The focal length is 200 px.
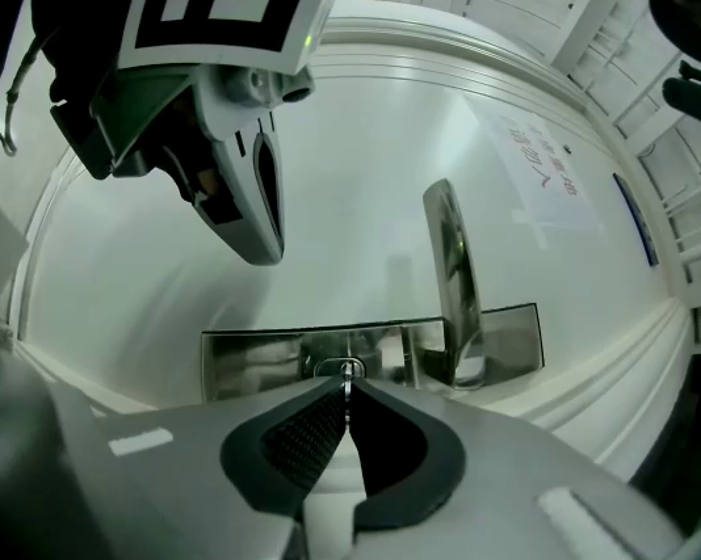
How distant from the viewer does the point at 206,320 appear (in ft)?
0.51

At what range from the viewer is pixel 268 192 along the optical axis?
0.401 feet

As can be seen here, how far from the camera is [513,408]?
5.10 inches

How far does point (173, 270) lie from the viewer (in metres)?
0.17

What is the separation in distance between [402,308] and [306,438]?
0.12 meters

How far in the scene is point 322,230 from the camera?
18.2cm

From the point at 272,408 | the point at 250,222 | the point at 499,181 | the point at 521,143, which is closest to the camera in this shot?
the point at 272,408

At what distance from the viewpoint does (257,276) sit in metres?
0.17

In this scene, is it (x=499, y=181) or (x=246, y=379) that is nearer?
(x=246, y=379)

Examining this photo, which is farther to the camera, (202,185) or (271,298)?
(271,298)

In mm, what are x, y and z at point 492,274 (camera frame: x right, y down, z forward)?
(141, -5, 170)

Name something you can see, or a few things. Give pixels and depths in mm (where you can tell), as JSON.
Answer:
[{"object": "lock plate", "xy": [256, 360], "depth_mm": 147}, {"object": "keyhole", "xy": [340, 370]}]

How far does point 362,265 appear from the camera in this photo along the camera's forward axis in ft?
0.56

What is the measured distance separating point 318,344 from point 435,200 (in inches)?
5.32

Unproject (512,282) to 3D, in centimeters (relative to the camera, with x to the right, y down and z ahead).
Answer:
(16.6, 0.3, 16.8)

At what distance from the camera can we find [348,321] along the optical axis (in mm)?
159

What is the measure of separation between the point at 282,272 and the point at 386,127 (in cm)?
23.1

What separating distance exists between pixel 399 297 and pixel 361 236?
0.213ft
